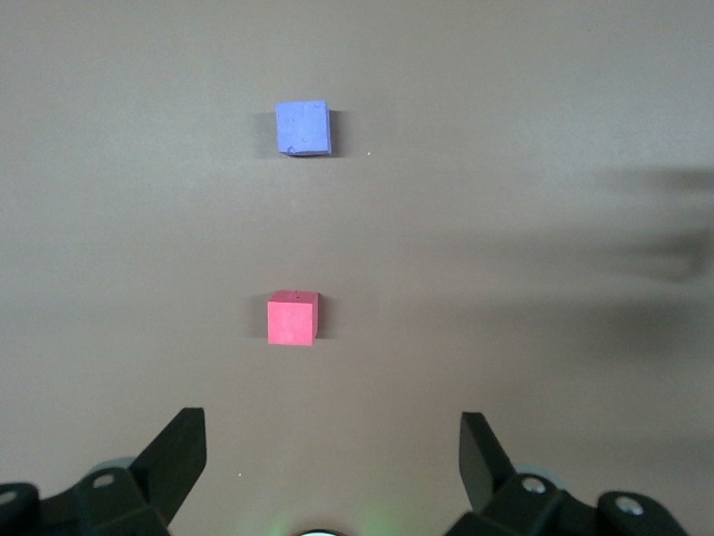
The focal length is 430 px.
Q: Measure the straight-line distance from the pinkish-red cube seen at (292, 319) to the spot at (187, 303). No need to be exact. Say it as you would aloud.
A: Eighteen centimetres
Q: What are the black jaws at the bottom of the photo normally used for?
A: Gripping and picking up objects
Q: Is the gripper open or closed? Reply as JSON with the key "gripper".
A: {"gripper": "open"}
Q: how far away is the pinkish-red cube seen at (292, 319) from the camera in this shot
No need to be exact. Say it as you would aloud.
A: Fifty-seven centimetres
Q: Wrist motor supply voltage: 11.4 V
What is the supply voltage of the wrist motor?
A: The wrist motor supply voltage is 11.4 V.
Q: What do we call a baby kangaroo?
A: A joey
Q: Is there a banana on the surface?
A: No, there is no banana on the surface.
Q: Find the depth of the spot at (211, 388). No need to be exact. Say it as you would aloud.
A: Sixty-six centimetres
